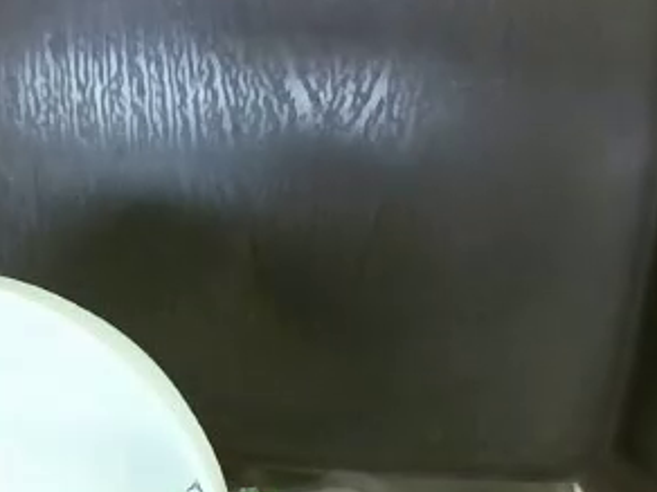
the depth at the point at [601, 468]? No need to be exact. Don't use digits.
twenty-seven centimetres
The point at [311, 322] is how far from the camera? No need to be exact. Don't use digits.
twenty-six centimetres
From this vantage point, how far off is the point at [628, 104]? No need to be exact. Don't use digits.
twenty-five centimetres
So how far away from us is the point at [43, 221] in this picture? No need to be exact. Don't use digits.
twenty-five centimetres
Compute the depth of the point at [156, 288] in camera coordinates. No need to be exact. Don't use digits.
twenty-five centimetres
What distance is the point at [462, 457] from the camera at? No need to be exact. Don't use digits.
twenty-seven centimetres
